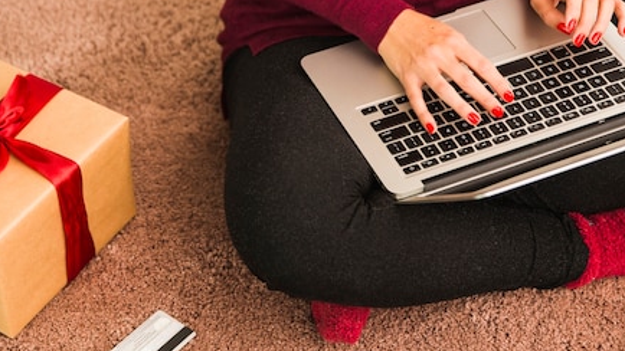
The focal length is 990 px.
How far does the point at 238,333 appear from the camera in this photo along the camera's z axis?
127 cm

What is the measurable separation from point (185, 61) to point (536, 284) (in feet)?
2.25

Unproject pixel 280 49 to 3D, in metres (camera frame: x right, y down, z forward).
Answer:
(-0.04, -0.16, 1.25)

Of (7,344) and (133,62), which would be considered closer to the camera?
(7,344)

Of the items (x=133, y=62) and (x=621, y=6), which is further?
(x=133, y=62)

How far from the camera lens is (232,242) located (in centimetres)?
129

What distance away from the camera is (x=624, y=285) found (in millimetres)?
1345

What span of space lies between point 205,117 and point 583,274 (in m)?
0.61

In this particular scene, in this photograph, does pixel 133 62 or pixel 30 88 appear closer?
pixel 30 88

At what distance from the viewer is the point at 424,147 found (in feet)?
3.69

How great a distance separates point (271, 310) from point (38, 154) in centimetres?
36

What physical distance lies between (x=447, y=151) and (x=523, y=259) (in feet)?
0.60

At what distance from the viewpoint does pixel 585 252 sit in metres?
1.26

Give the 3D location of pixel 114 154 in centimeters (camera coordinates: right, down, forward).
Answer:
(-25, -3, 126)

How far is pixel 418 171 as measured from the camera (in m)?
1.11

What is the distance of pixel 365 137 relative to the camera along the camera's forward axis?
1.14 metres

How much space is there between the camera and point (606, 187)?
1.27 m

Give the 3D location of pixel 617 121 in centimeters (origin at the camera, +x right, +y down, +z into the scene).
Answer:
(35, -6, 116)

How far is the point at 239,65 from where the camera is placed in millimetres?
1304

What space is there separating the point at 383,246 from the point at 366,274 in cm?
4

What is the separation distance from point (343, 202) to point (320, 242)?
2.1 inches
